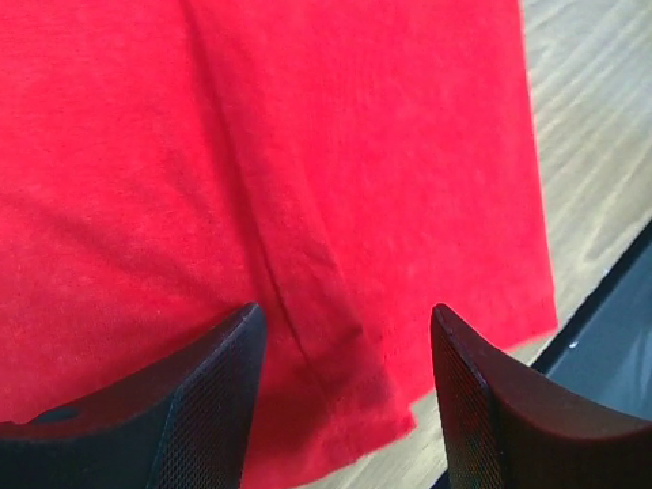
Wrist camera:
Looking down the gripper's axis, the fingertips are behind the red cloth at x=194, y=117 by 1.3 in.
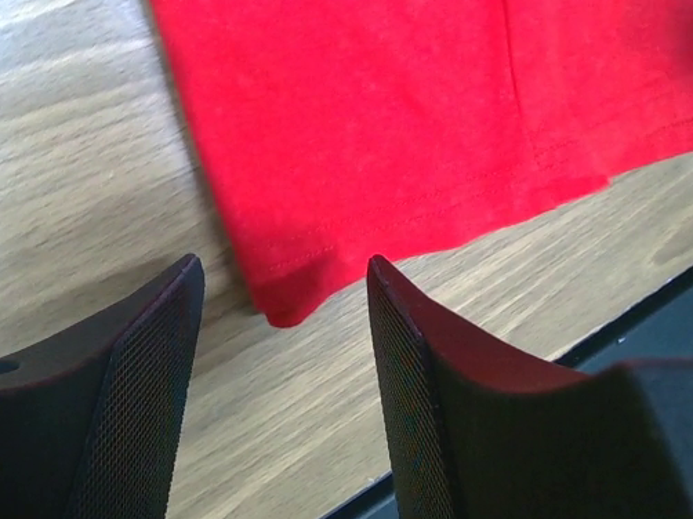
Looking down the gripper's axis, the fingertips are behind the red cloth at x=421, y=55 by 2.6 in.
